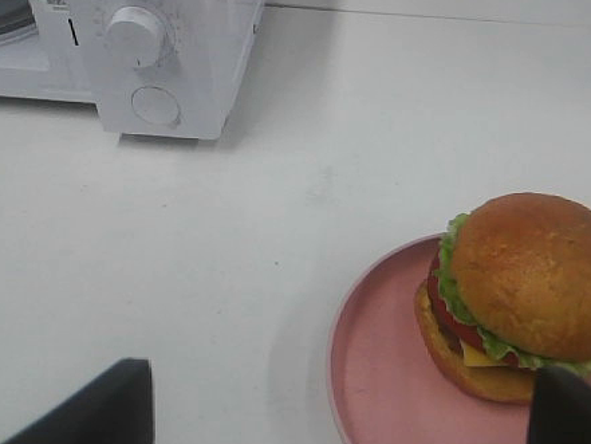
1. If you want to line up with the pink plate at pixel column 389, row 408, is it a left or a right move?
Right for the pink plate at pixel column 389, row 408.
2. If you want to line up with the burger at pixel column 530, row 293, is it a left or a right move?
Right for the burger at pixel column 530, row 293.
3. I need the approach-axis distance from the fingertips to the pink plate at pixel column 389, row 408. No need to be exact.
Around 22 centimeters to go.
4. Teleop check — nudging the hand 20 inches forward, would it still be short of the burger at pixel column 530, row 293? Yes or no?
No
